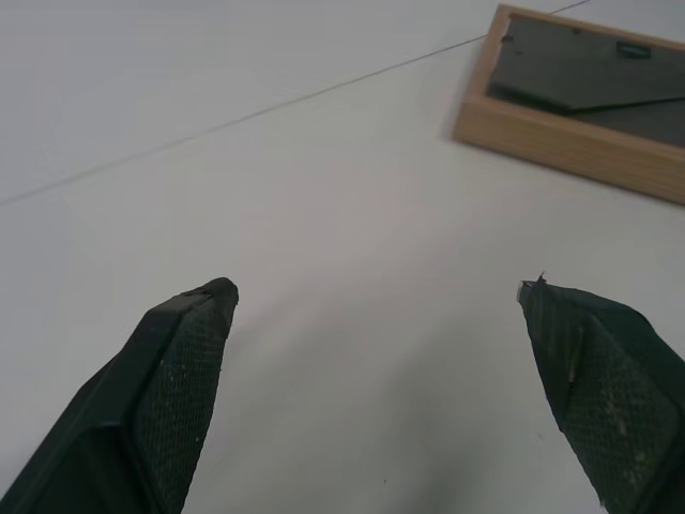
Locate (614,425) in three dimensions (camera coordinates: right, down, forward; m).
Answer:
(0.044, 0.027, 0.067)

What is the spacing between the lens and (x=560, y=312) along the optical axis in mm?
82

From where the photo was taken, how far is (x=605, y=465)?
2.78 inches

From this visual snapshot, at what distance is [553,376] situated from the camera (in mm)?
86

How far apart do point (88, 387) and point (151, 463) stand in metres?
0.015

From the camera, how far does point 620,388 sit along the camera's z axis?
6.5cm

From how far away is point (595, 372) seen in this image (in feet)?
0.232

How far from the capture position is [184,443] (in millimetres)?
72

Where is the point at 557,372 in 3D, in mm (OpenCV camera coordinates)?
(43, 23, 84)

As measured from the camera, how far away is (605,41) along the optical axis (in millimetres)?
283

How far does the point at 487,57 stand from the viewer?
0.256 meters

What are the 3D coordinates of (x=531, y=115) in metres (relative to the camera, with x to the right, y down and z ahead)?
(0.101, -0.077, 0.225)

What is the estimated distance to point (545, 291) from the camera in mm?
90

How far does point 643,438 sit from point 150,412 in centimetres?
7.2
